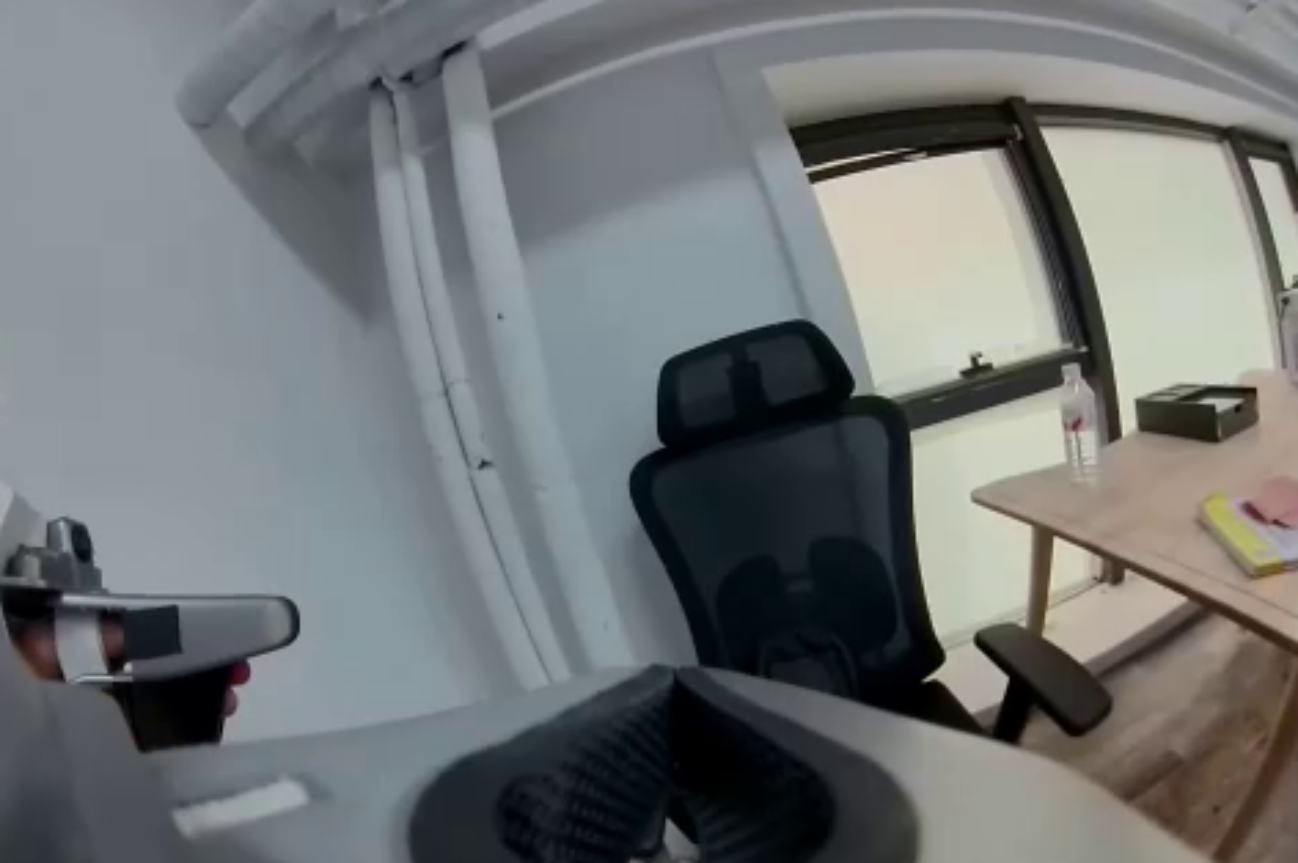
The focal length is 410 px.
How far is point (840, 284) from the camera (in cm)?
79.9
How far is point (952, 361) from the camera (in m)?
1.123
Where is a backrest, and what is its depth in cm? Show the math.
Location: (774, 507)
Edge pixels: (652, 539), (910, 500)
Size in the image = sqrt((910 - 652)**2 + (539 - 500)**2) = 261 px
Physical size ~ 48.7 cm
Distance from the camera = focal length * physical size / size in the image = 410 * 48.7 / 261 = 76.5 cm
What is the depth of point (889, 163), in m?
1.010
